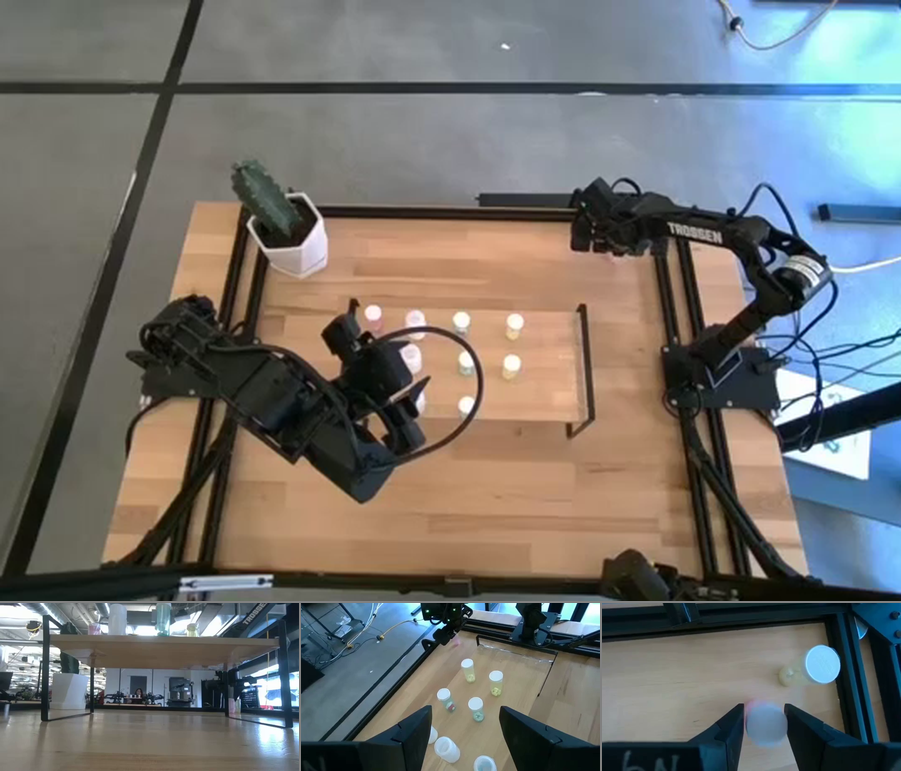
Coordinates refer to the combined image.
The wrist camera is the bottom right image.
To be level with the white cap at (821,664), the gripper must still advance 0.6 centimeters.
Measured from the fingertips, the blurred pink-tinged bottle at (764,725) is 1.5 centimeters away.
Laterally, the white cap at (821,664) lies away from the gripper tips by 3.8 centimeters to the right.
